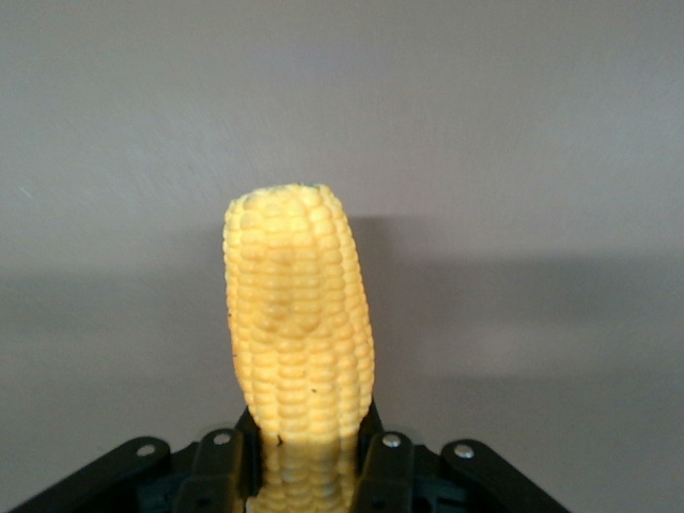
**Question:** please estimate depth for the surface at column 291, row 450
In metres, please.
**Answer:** 0.117 m

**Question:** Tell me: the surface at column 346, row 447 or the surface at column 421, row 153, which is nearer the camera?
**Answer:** The surface at column 346, row 447

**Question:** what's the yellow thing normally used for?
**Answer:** eating, as food

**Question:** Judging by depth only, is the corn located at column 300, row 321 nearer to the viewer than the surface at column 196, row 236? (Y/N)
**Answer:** Y

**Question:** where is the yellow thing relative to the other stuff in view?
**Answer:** between the black gripper fingers

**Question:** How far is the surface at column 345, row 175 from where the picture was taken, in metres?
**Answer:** 0.194 m

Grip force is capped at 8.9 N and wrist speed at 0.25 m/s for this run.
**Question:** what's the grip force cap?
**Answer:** 8.9 N

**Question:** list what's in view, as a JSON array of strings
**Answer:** ["corn cob", "black gripper fingers", "plain grey surface"]

